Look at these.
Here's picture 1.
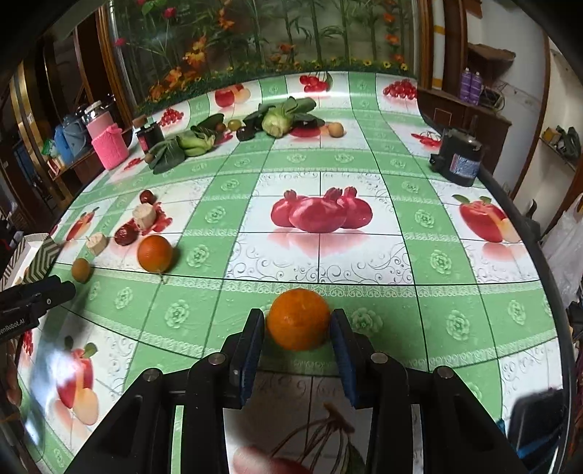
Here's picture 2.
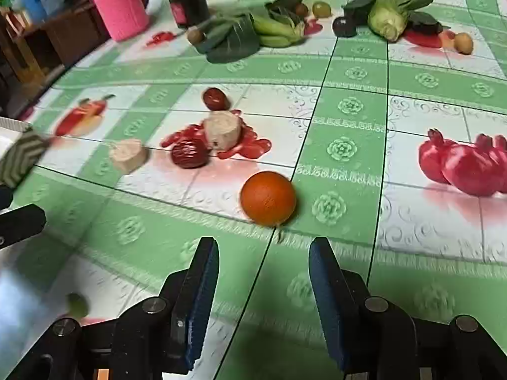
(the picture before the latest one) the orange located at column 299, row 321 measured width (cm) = 3.2
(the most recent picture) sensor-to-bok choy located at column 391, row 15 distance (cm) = 28.4
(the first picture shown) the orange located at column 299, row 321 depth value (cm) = 10.4
